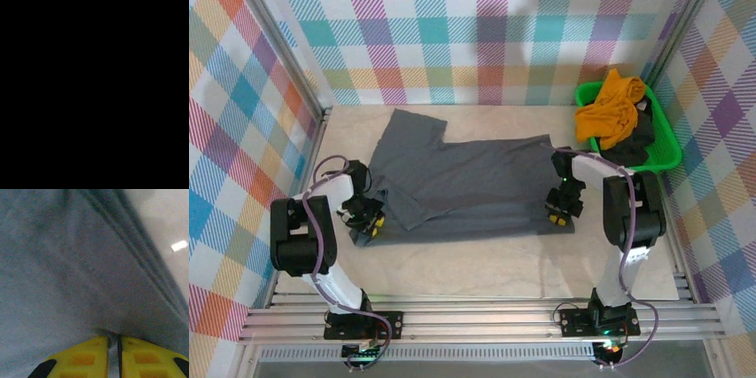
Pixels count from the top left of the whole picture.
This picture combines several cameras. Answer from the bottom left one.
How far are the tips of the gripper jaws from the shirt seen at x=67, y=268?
roughly 5.5cm

